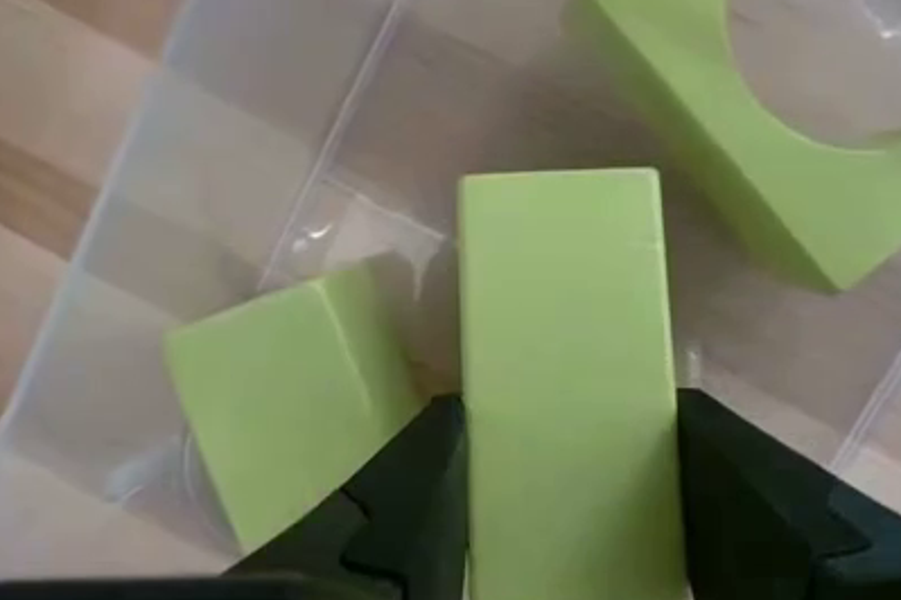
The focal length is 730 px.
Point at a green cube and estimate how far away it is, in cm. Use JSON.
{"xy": [292, 422], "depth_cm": 11.5}
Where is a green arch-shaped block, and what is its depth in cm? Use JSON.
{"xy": [773, 127], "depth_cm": 10.4}
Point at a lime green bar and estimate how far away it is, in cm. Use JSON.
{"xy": [565, 346], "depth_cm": 10.2}
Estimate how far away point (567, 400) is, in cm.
10.1
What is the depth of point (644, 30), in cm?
10.5
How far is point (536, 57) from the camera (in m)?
0.140
